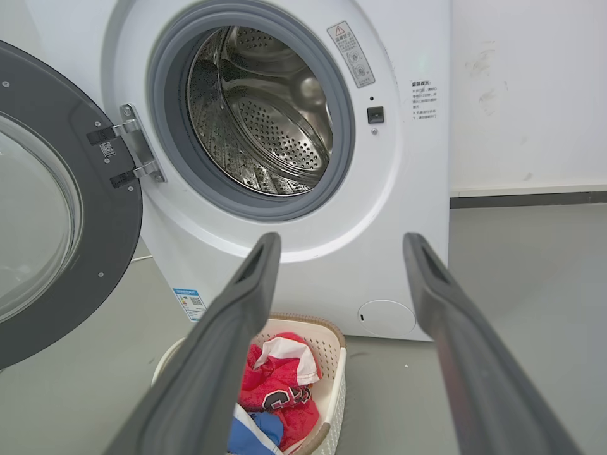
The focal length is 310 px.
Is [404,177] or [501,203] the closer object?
[404,177]

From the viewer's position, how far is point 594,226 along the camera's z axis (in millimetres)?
803

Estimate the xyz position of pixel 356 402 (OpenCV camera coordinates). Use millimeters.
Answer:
(99, 328, 574)

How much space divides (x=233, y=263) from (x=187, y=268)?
0.431 feet

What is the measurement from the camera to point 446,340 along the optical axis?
0.244 feet

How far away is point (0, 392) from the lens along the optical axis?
2.633 feet

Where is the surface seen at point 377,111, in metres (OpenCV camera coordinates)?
(0.101, -0.159, 0.416)

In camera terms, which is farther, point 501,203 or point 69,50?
point 501,203

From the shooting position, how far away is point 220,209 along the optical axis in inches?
23.89

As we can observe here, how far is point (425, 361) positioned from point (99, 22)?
794mm

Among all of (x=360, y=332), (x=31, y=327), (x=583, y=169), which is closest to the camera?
(x=31, y=327)

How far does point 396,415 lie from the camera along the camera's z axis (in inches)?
21.13

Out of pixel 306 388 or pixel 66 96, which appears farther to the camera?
pixel 306 388

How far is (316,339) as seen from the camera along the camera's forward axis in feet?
1.91

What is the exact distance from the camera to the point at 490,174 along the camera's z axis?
0.95m

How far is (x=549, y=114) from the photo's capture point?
31.78 inches

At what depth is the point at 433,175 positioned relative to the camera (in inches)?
16.52

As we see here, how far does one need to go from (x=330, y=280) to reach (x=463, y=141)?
2.193 feet

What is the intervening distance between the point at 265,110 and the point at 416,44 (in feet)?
1.87

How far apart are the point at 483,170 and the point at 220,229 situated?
2.721 ft

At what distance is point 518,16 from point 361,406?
98.6cm

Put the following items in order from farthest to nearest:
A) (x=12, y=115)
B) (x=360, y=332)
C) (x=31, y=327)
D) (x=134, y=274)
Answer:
1. (x=134, y=274)
2. (x=360, y=332)
3. (x=31, y=327)
4. (x=12, y=115)

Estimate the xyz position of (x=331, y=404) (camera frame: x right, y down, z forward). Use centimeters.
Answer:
(3.7, 23.8, 41.8)
